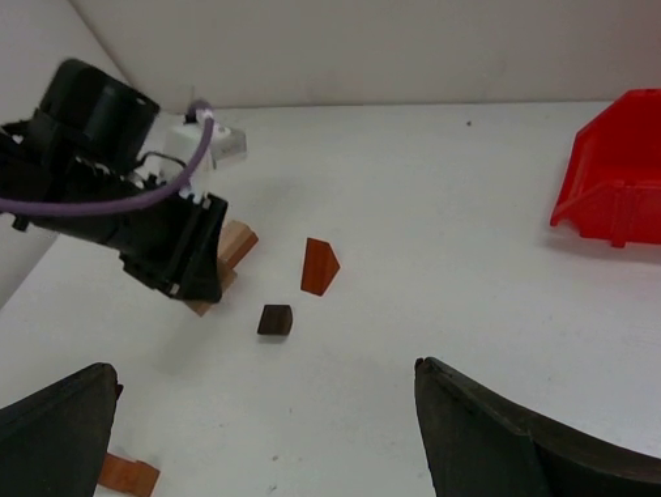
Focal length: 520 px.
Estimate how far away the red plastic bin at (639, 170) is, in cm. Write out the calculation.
Actual span ≈ 13.7 cm
Opposite edges: (623, 94), (623, 246)
Span in the image = 246 - 94 = 152 px
Depth = focal length * actual span / span in the image = 520 * 13.7 / 152 = 46.9 cm
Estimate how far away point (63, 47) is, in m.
0.799
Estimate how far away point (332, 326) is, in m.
0.526
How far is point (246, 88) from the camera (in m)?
0.796
